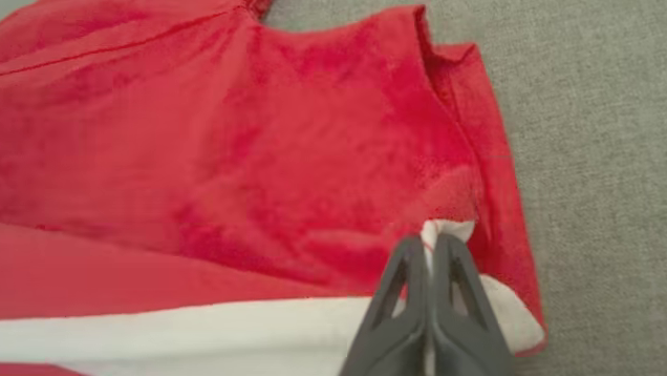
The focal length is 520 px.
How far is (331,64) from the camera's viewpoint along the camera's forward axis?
0.611 feet

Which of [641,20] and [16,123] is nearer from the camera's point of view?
[641,20]

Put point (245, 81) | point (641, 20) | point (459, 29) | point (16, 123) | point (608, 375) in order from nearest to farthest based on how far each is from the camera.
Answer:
point (608, 375) → point (641, 20) → point (459, 29) → point (245, 81) → point (16, 123)

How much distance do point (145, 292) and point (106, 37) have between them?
12.9 centimetres

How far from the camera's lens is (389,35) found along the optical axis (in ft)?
0.56

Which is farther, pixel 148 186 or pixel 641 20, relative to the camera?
pixel 148 186

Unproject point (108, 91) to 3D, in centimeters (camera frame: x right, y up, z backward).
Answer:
(-8.9, 3.9, -23.1)

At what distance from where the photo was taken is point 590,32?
15.5 cm

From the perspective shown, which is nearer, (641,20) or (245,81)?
(641,20)

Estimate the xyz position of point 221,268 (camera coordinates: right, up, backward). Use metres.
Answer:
(-0.032, -0.024, -0.161)

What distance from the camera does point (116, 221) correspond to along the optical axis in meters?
0.19

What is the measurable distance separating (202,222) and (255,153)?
0.092ft

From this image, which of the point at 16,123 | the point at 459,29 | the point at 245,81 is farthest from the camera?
the point at 16,123

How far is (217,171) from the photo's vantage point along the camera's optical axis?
0.19 m

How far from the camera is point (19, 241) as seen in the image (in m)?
0.19

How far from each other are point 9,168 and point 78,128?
0.098ft

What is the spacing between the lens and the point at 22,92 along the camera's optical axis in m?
0.24

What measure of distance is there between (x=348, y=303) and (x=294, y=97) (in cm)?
8.5

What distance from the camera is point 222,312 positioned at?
14.8cm

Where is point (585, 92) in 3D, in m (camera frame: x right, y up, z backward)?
(0.076, 0.029, -0.145)

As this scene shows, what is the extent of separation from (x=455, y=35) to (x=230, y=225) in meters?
0.10

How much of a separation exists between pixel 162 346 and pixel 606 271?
0.12 meters

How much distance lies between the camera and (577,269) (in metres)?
0.12
